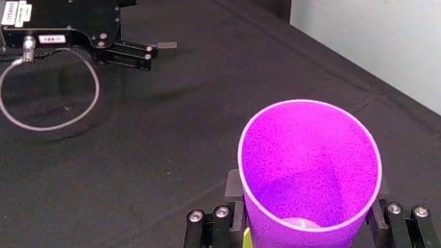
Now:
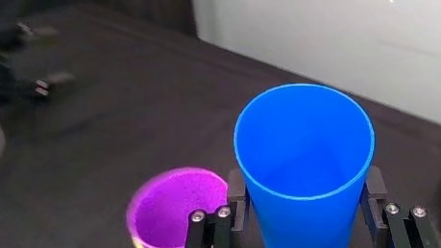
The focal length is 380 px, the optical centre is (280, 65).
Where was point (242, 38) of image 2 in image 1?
[331, 33]
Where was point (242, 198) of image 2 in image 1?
on the gripper
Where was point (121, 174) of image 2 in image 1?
[206, 162]
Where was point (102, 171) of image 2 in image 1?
[187, 154]
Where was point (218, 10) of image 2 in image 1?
out of view
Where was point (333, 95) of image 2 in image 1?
moved
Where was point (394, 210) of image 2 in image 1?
on the gripper
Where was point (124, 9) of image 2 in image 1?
out of view
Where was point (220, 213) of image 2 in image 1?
on the gripper
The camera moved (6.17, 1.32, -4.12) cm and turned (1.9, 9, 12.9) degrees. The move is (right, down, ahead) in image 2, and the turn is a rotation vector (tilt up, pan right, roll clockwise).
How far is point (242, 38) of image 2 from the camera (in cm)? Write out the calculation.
Match in image 1: (331, 33)
Lens distortion: small
With the camera's turn undone = (331, 33) rotated by (-1.9, -9, -12.9) degrees = (265, 42)
Parallax in x = 265 - 242 = 23 px
Pixels from centre = 265 - 280 = -15 px
Depth = (focal length * move right - pixels from centre * move ahead) / parallax = (380 * 6.17 - (-15) * (-4.12)) / 23 = (2344.6 - 61.8) / 23 = 2282.8 / 23 = 99.3 cm
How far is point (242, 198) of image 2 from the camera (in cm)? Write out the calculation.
Match in image 1: it moves with the camera, so can't triangulate
Depth ≈ 16.3 cm
